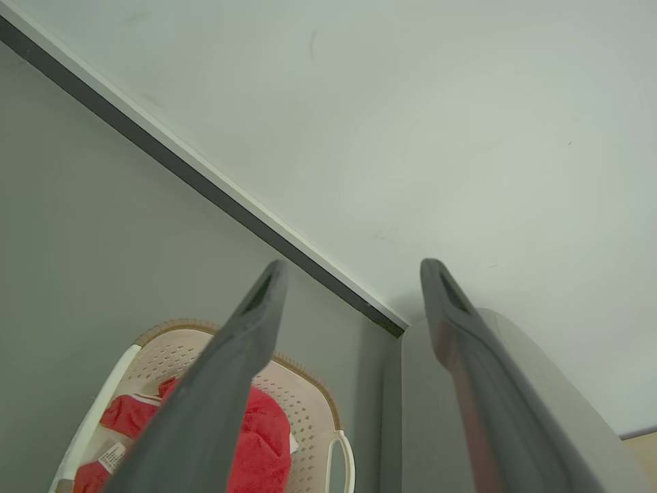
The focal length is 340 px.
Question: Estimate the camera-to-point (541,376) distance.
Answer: 57.0cm

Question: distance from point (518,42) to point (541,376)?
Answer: 54.1cm

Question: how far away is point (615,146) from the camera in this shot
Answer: 50.9cm

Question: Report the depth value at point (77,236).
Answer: 46.3cm

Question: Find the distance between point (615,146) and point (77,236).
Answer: 82.5cm

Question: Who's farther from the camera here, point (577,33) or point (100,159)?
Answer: Point (100,159)

